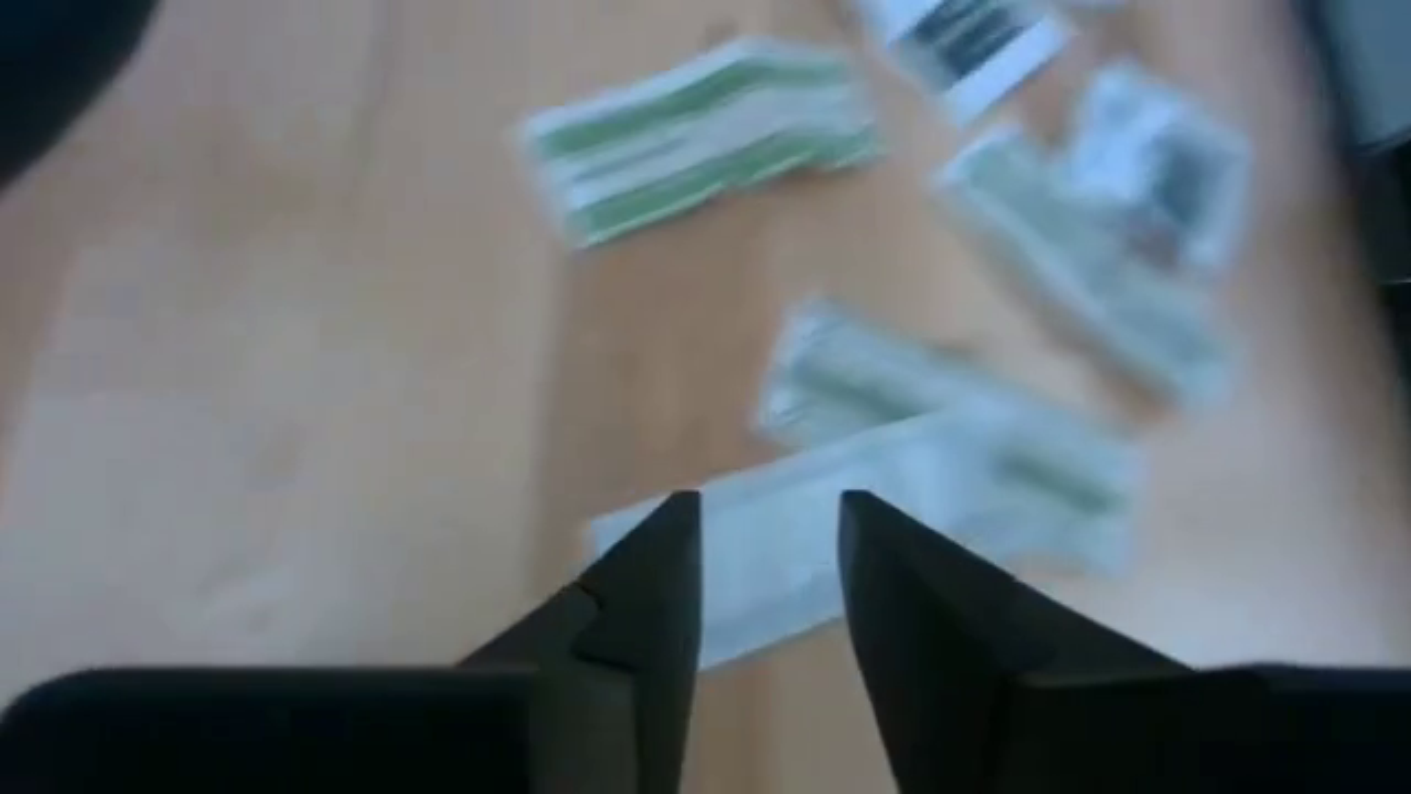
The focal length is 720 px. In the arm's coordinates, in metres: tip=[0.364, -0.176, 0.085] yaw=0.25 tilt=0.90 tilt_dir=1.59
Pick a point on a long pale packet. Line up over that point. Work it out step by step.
Long pale packet: pixel (777, 548)
Spot straight below the gripper: (714, 587)
Offset right in the image ≈ 0.012 m
Offset up in the image ≈ 0.008 m
Image right, in the arm's axes = (cos(yaw), sin(yaw)) = (cos(0.25), sin(0.25)) = (0.969, 0.247)
Image up, in the arm's axes = (-sin(yaw), cos(yaw)) = (-0.247, 0.969)
Move = offset right × image right + offset up × image up = 0.012 × (0.969, 0.247) + 0.008 × (-0.247, 0.969) = (0.010, 0.011) m
New position = tip + move = (0.364, -0.176) + (0.010, 0.011) = (0.374, -0.165) m
Length of the move = √(0.010² + 0.011²) = 0.015 m
Lined up already (within 0.02 m)? 0.015 < 0.02, so yes
